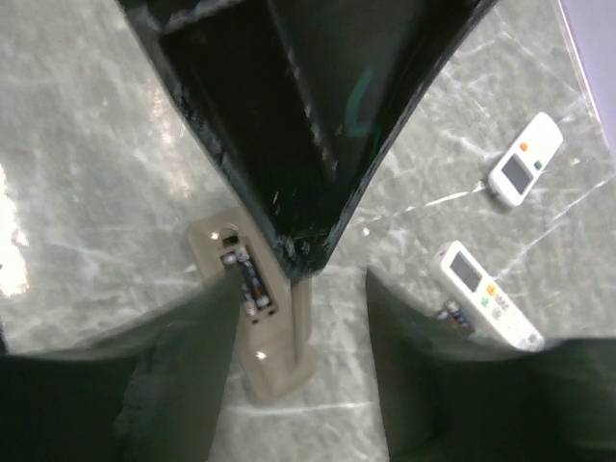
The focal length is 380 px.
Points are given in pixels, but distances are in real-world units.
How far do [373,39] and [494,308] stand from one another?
334 millimetres

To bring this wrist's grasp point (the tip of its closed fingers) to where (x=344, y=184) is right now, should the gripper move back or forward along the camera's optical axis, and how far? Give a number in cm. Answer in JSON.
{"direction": "back", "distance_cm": 4.9}

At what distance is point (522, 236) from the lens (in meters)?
0.420

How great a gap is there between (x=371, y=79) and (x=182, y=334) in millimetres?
72

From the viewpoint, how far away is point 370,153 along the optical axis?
0.314ft

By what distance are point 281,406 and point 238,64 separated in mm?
250

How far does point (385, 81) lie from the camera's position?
84 millimetres

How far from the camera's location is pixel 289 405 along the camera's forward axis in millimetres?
271

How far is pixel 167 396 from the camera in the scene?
3.14 inches

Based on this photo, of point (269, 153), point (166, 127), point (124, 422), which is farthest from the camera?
point (166, 127)

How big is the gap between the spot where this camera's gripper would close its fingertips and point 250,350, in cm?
12.0

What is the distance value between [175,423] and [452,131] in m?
0.391

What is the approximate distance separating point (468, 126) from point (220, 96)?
39.1cm

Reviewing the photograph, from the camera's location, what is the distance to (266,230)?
0.105 m

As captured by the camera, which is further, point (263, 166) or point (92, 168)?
point (92, 168)

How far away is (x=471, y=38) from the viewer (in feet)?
1.455

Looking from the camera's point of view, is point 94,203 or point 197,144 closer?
point 94,203

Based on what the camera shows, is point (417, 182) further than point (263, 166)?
Yes

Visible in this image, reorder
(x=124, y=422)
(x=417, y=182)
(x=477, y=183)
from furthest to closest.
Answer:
(x=477, y=183)
(x=417, y=182)
(x=124, y=422)

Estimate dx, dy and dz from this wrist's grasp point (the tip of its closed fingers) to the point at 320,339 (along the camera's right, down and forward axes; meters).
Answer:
(0.009, 0.066, 0.142)

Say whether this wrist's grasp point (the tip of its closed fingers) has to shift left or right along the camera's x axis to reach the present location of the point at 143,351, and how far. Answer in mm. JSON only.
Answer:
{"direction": "left", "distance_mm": 27}

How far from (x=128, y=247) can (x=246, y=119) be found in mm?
194

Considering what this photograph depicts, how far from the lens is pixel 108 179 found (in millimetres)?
246

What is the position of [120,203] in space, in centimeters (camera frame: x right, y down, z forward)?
(-12.7, -1.7, 24.6)

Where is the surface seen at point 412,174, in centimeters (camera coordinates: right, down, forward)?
(9.3, -5.2, 36.4)

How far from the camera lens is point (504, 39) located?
0.474 m

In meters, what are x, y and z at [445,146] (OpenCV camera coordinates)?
(0.134, -0.085, 0.391)
